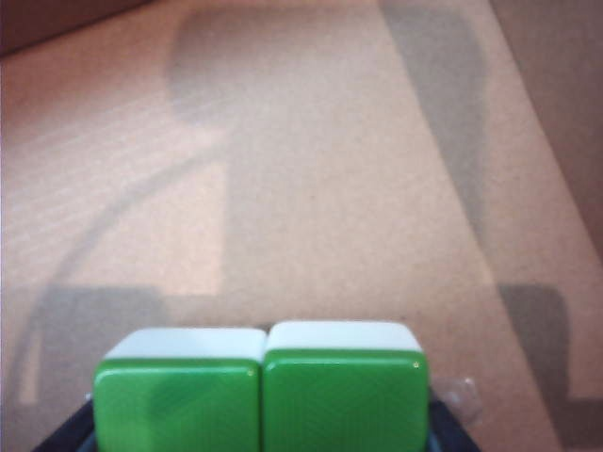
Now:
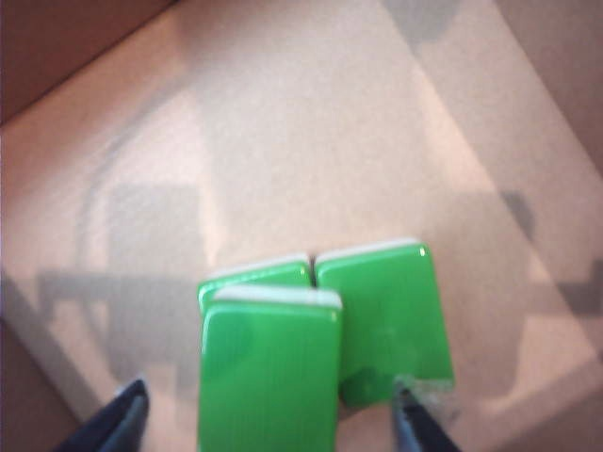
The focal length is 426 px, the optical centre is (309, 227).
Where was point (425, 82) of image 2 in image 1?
[430, 143]
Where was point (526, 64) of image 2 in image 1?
[544, 146]
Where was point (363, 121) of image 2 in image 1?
[352, 173]
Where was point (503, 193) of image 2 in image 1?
[500, 288]
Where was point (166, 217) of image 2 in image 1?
[90, 242]
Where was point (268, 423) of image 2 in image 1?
out of view
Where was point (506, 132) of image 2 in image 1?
[513, 217]
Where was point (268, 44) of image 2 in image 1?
[260, 65]
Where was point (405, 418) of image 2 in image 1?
on the gripper
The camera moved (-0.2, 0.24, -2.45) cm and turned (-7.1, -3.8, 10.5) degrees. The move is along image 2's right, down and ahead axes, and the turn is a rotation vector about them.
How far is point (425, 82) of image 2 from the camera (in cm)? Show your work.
Match in image 1: (430, 143)
Lens distortion: small
Without the rotation = (430, 143) rotated by (7.1, 3.8, -10.5) degrees = (443, 59)
Shift in y = 59 - 82 = -23 px
Pixels from centre = 59 - 227 = -168 px
Depth = (focal length * move down - pixels from centre * move ahead) / shift = (426 * 0.24 - (-168) * (-2.45)) / (-23) = (102.24 - 411.6) / (-23) = -309.36 / (-23) = 13.5 cm
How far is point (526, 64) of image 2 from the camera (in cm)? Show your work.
Match in image 1: (544, 146)
Lens distortion: small
Without the rotation = (544, 146) rotated by (7.1, 3.8, -10.5) degrees = (567, 37)
Shift in x = 567 - 526 = 41 px
Pixels from centre = 567 - 309 = 258 px
Depth = (focal length * move right - pixels from centre * move ahead) / shift = (426 * (-0.2) - 258 * (-2.45)) / 41 = (-85.2 - (-632.1)) / 41 = 546.9 / 41 = 13.3 cm
